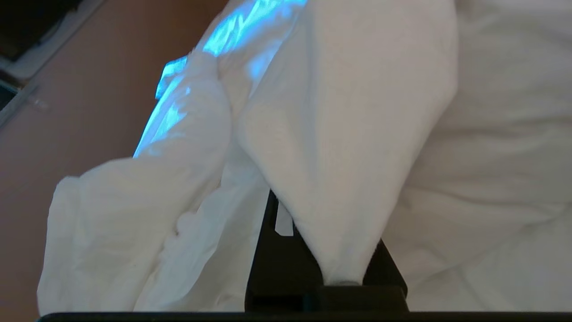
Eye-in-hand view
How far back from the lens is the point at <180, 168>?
61.4 cm
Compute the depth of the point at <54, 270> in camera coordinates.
51.9 cm
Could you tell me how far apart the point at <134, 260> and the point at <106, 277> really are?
5.4 cm
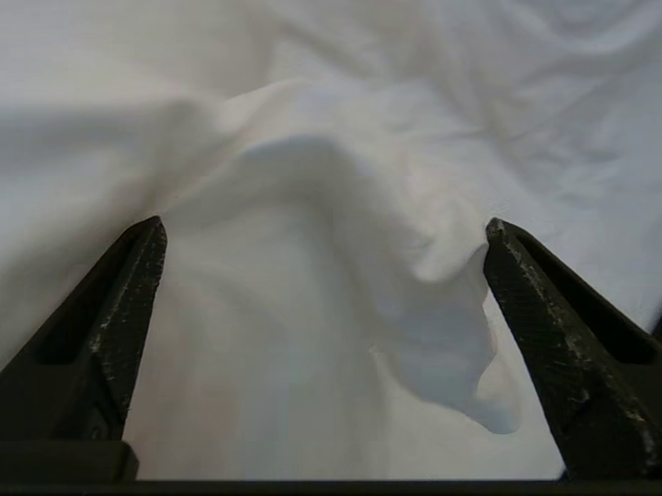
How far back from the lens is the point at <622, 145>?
47.1 cm
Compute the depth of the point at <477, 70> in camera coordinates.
41.9 cm
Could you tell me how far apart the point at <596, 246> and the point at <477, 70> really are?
19.7 cm
